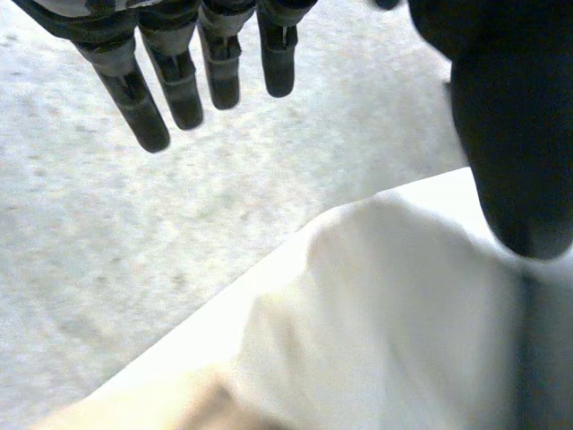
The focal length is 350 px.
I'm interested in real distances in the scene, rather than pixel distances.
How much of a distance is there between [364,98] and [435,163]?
0.426 metres

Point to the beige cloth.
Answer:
(377,305)

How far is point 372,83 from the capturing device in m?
1.196

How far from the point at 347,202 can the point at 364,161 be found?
6.53 inches

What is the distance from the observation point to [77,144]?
0.617 m

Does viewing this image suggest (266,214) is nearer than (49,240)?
No

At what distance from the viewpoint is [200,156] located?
2.489ft

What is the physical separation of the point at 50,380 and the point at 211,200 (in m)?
0.416

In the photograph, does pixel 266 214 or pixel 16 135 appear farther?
pixel 266 214

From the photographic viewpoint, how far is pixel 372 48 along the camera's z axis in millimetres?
1232

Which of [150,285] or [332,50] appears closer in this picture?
[150,285]

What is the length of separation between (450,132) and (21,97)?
1465mm

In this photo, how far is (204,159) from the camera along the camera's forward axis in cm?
76.4

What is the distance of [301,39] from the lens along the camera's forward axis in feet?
3.339

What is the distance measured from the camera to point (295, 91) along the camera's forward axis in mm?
966

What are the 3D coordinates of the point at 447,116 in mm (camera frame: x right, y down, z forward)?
(683, -433, 1494)

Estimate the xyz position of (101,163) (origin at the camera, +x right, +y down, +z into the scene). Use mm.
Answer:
(-339, -99, 637)

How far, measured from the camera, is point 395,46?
1.328m
